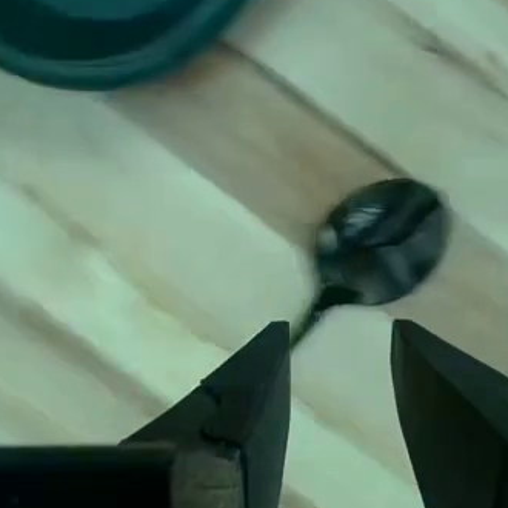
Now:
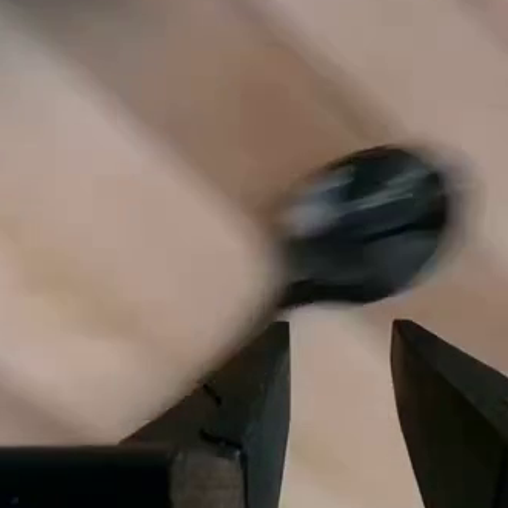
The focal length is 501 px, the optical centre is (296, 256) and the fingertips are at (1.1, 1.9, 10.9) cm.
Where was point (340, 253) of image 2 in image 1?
[361, 264]
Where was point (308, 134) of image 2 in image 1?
[332, 177]
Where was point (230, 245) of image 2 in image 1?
[280, 265]
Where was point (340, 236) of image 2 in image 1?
[354, 253]
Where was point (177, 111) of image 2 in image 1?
[239, 170]
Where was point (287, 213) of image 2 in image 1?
[319, 237]
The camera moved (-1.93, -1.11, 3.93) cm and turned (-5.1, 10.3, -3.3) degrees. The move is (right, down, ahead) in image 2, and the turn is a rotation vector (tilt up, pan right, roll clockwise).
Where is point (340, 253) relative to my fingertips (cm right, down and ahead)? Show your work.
Same point in image 1: (361, 264)
Lens distortion: small
Corrected for the turn = (361, 264) rotated by (5.1, -10.3, 3.3) degrees = (271, 220)
Parallax in x = 271 - 340 = -69 px
Pixels from centre = 271 - 296 = -25 px
Depth = (focal length · move right - pixels from centre · move ahead) / parallax = (501 · (-1.93) - (-25) · 3.93) / (-69) = (-966.93 - (-98.25)) / (-69) = -868.68 / (-69) = 12.6 cm
Right of the camera = (x - centre x) · depth / focal length = (340 - 296) · 12.6 / 501 = 1.1 cm
Down from the camera = (y - centre y) · depth / focal length = (253 - 256) · 12.6 / 501 = -0.1 cm
Offset = (right, down, depth) - fingertips = (1.1, -0.1, 12.6) - (1.1, 1.9, 10.9) = (0.0, -2.0, 1.7) cm
Is that point where the fingertips would close? no
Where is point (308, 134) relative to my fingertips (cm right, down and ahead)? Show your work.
Same point in image 1: (332, 177)
Lens distortion: small
Corrected for the turn = (332, 177) rotated by (5.1, -10.3, 3.3) degrees = (247, 130)
Parallax in x = 247 - 308 = -61 px
Pixels from centre = 247 - 296 = -49 px
Depth = (focal length · move right - pixels from centre · move ahead) / parallax = (501 · (-1.93) - (-49) · 3.93) / (-61) = (-966.93 - (-192.57)) / (-61) = -774.36 / (-61) = 12.7 cm
Right of the camera = (x - centre x) · depth / focal length = (308 - 296) · 12.7 / 501 = 0.3 cm
Down from the camera = (y - centre y) · depth / focal length = (134 - 256) · 12.7 / 501 = -3.1 cm
Offset = (right, down, depth) - fingertips = (0.3, -3.1, 12.7) - (1.1, 1.9, 10.9) = (-0.8, -5.0, 1.8) cm
Is that point where the fingertips would close? no
